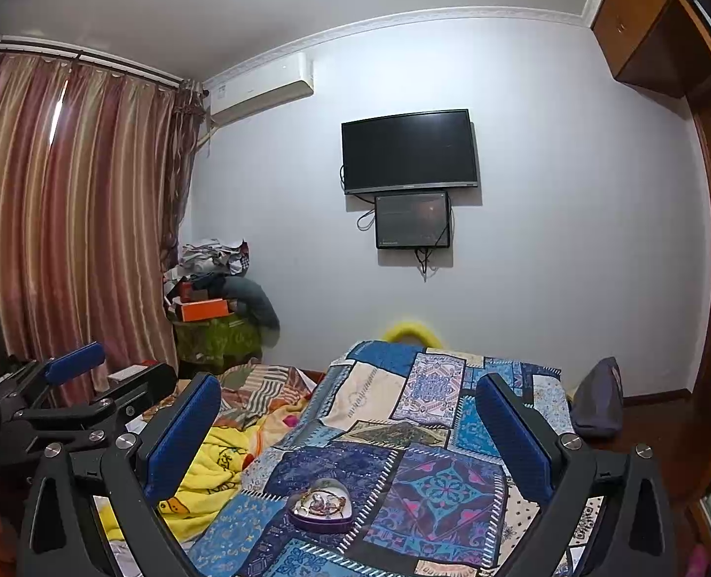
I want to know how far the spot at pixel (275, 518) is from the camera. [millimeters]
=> About 356 mm from the camera.
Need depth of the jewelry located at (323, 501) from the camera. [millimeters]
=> 381 mm.
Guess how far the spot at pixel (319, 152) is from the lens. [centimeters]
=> The spot at pixel (319, 152) sits about 175.0 cm away.
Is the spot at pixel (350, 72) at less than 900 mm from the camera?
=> No.
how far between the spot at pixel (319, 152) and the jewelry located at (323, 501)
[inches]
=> Roughly 71.3 in.
